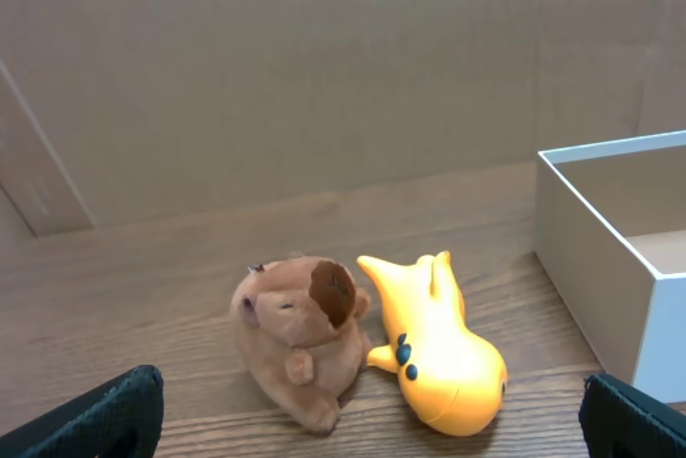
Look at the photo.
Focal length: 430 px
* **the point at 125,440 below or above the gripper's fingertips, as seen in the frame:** below
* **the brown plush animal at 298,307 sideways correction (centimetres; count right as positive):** -4.5
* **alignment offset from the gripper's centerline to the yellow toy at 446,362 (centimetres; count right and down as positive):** 3.9, 9.6
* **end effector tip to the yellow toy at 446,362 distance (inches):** 6.0
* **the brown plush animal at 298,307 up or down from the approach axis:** down
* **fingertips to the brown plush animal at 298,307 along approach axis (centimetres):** 13.3
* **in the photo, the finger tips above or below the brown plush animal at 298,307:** below
